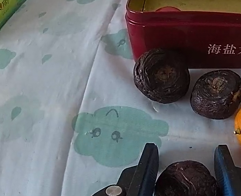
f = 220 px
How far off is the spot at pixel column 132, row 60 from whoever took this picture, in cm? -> 18.1 centimetres
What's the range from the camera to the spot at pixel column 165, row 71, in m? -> 0.138 metres
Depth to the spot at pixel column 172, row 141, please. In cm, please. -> 13.1 centimetres
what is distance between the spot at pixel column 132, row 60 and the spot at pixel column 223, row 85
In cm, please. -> 8.3 centimetres
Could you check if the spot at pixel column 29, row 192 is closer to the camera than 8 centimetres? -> No
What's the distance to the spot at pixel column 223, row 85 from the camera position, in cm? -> 12.1 centimetres
